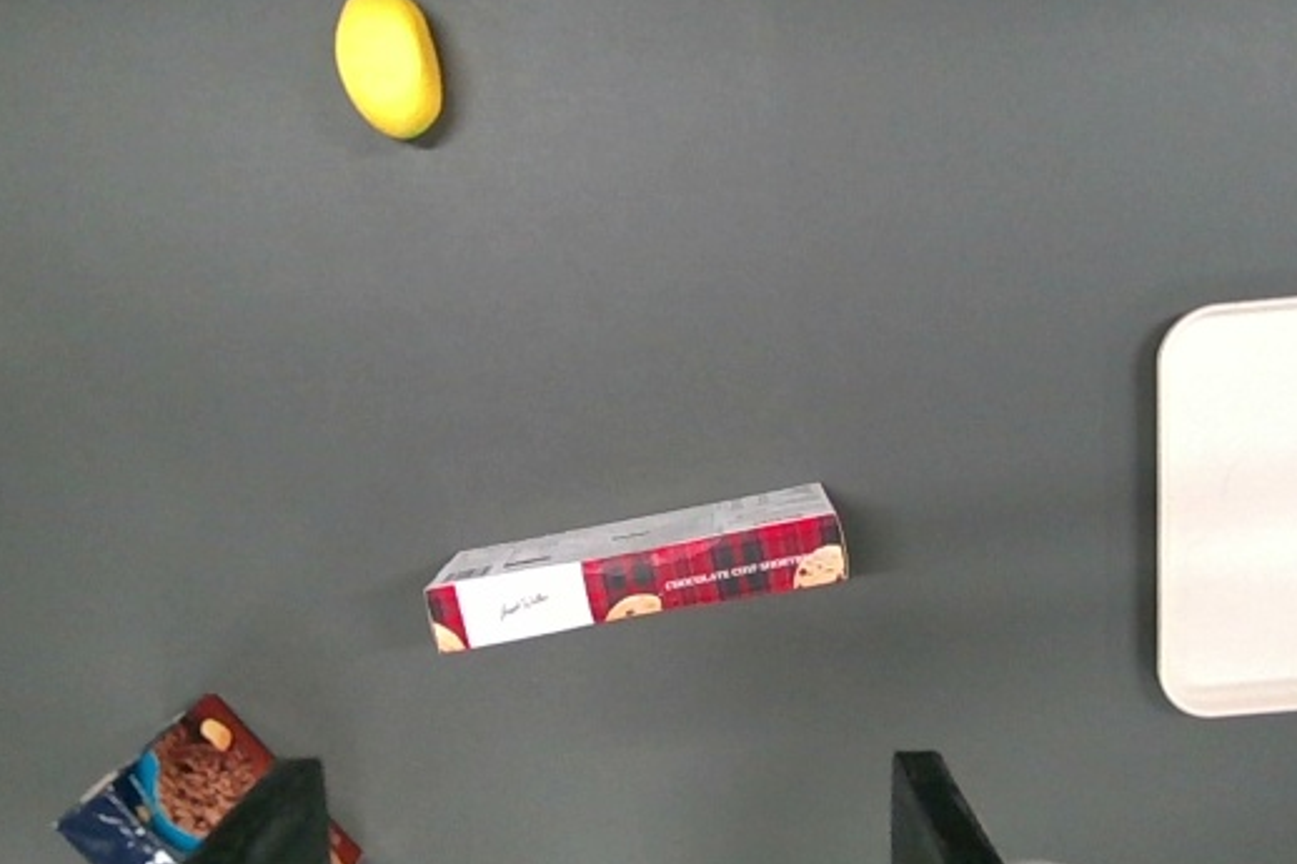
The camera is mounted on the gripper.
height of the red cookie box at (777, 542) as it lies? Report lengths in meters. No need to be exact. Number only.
0.09
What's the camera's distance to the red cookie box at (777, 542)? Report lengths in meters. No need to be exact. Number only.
0.54
